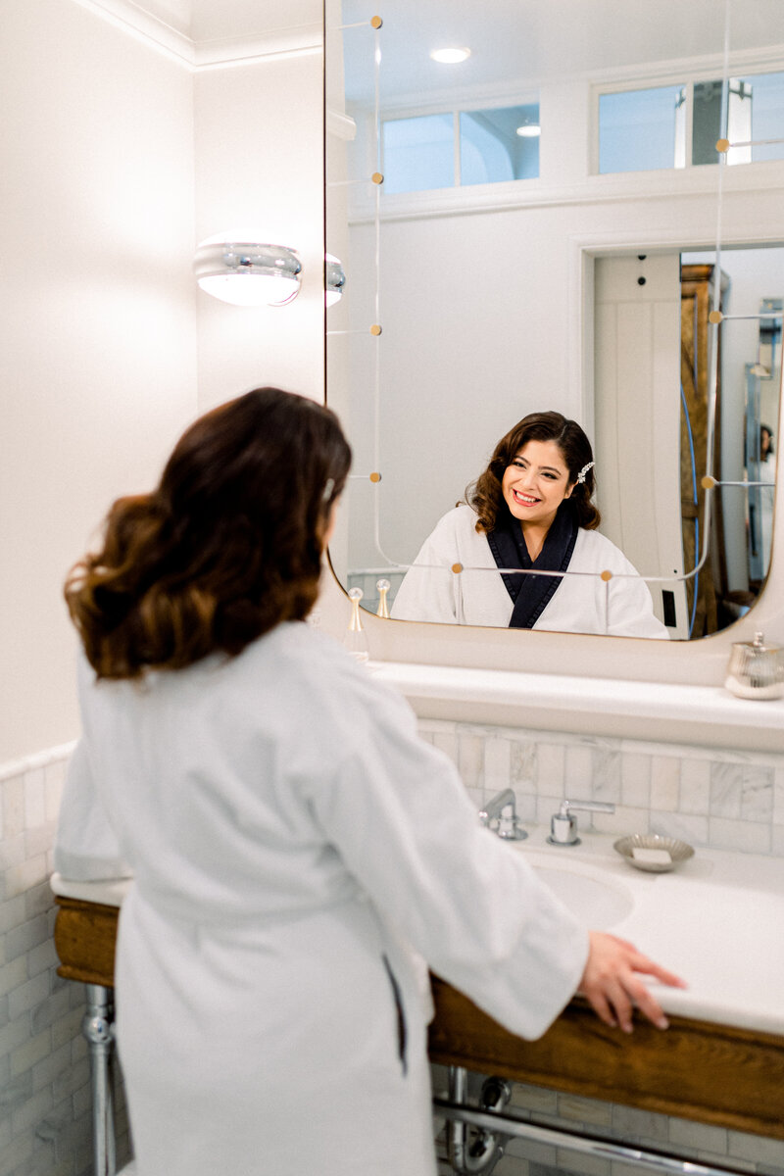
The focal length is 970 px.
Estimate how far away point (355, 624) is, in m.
1.753
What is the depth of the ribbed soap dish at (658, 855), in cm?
148.2
